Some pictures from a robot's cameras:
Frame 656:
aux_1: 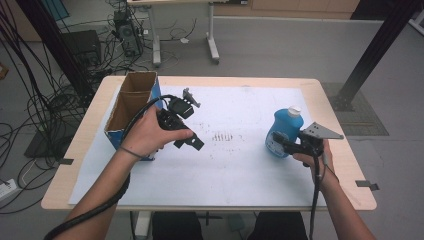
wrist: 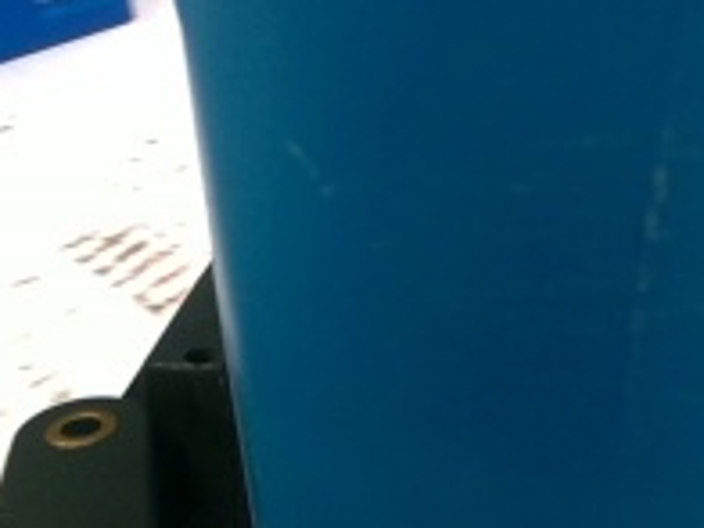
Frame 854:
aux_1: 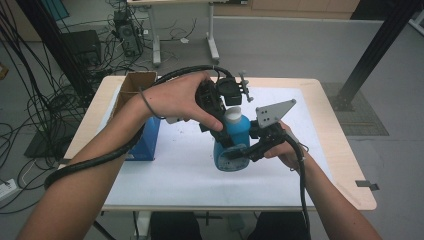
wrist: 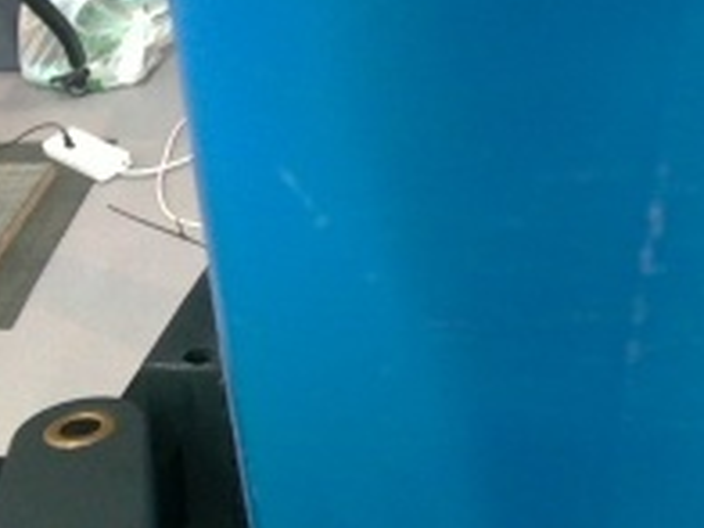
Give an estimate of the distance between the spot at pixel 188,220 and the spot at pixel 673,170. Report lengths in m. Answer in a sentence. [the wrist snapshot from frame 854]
From the spot at pixel 188,220 to the spot at pixel 673,170 it is 1.610 metres.
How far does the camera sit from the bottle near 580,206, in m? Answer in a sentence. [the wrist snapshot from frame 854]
The estimated depth of the bottle near 580,206 from the camera is 0.042 metres.
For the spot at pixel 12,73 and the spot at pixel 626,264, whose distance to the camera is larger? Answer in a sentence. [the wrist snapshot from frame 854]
From the camera's viewpoint, the farther of the spot at pixel 12,73 and the spot at pixel 626,264 is the spot at pixel 12,73.
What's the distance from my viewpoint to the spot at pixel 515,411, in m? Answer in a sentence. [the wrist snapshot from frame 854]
In camera coordinates, the spot at pixel 515,411 has a depth of 0.050 metres.
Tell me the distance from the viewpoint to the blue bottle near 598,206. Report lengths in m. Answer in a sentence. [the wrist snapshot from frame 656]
The distance from the camera to the blue bottle near 598,206 comes out to 0.041 metres.
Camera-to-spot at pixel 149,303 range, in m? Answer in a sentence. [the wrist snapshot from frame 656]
Looking through the camera, the spot at pixel 149,303 is about 0.261 metres away.
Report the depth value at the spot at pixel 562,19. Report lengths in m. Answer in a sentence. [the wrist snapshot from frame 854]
The spot at pixel 562,19 is at a depth of 0.036 metres.
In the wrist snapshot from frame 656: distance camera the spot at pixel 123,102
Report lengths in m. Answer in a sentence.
From where the picture was taken, the spot at pixel 123,102 is about 0.395 metres away.
